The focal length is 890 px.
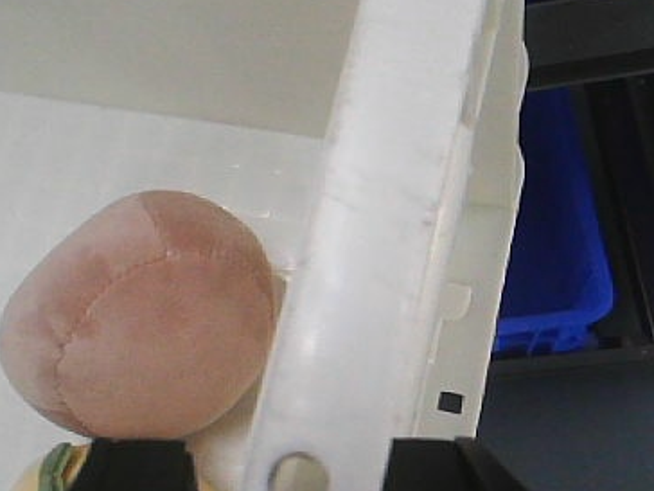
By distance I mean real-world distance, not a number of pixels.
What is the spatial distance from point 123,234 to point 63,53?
0.099 m

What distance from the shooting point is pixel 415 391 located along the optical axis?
93 mm

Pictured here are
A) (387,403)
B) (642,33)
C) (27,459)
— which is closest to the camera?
(387,403)

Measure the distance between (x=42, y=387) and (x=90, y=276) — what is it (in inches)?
1.48

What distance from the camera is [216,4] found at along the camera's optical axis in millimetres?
284

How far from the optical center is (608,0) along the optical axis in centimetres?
49.5

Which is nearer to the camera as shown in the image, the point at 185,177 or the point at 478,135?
the point at 478,135

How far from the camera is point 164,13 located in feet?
0.971

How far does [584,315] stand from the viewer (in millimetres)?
854

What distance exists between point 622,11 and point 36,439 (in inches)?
14.74

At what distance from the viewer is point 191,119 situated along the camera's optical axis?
366mm

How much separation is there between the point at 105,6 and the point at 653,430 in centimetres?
103.6

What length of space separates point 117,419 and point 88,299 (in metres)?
0.038

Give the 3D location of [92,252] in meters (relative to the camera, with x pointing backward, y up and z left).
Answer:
(-0.276, -0.002, 0.074)

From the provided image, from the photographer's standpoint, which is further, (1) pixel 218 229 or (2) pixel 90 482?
(1) pixel 218 229

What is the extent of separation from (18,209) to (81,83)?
2.44 inches

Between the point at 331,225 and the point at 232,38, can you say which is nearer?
the point at 331,225

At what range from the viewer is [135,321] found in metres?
0.267

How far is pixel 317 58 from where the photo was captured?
0.307 meters

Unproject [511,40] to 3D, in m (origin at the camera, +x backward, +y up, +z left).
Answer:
(-0.210, 0.048, -0.043)

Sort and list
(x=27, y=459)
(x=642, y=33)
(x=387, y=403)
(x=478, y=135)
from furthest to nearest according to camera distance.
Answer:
(x=642, y=33) → (x=27, y=459) → (x=478, y=135) → (x=387, y=403)

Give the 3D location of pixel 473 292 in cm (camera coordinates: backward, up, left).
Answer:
(-26.1, -1.4, -4.3)

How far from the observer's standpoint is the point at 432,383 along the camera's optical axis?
23.8 cm
